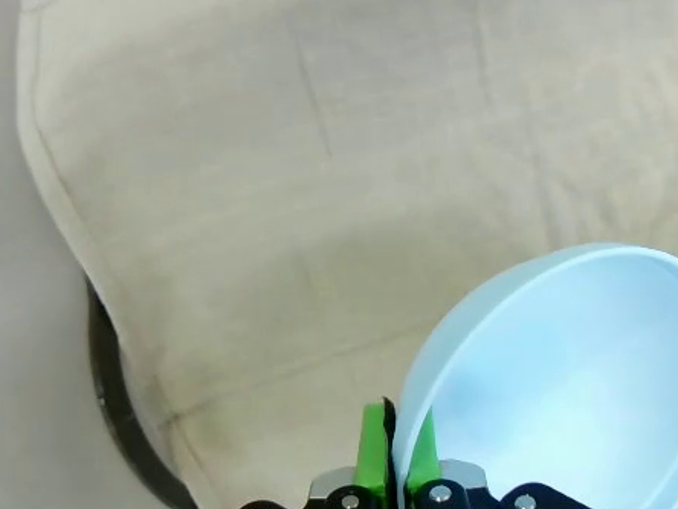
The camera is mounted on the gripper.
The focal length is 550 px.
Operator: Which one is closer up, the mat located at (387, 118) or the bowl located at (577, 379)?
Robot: The bowl
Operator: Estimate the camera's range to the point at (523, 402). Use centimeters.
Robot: About 15.6 centimeters
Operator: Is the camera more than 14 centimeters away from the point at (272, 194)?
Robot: Yes
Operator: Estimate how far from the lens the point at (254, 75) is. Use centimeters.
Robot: About 20.6 centimeters
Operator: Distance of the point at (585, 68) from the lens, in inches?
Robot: About 9.1 inches
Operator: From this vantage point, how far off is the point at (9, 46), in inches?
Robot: About 7.4 inches
